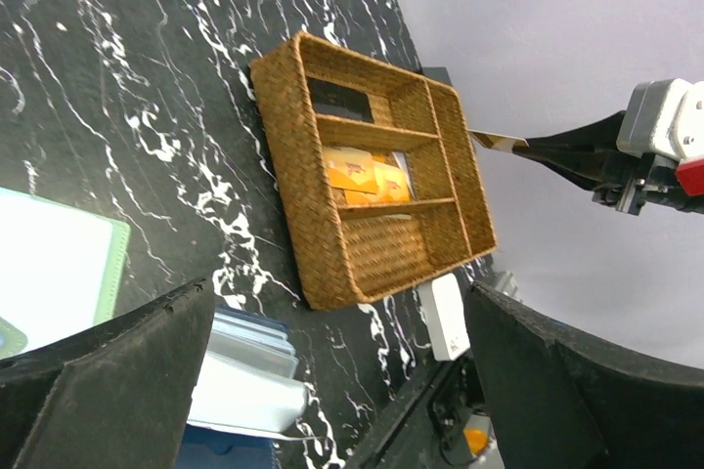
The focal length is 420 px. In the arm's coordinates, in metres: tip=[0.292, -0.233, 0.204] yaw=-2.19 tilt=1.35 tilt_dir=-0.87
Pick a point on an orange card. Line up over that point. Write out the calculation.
Orange card: at (350, 165)
Spot straight below the gripper: (117, 336)
Gap right in the picture ≈ 0.217 m
Gap up in the picture ≈ 0.215 m
Picture right, in the arm's axes = (cos(yaw), sin(yaw)) = (cos(-2.19), sin(-2.19)) = (-0.580, -0.814)
Picture up, in the arm's axes = (-sin(yaw), cos(yaw)) = (0.814, -0.580)
Move = gap right · picture right + gap up · picture up = 0.217 · (-0.580, -0.814) + 0.215 · (0.814, -0.580) = (0.049, -0.301) m
Goal = tip + move = (0.292, -0.233) + (0.049, -0.301) = (0.341, -0.534) m
Distance to move = √(0.049² + (-0.301)²) = 0.305 m
Lined up before moving (within 0.02 m)? 0.305 ≥ 0.02, so no
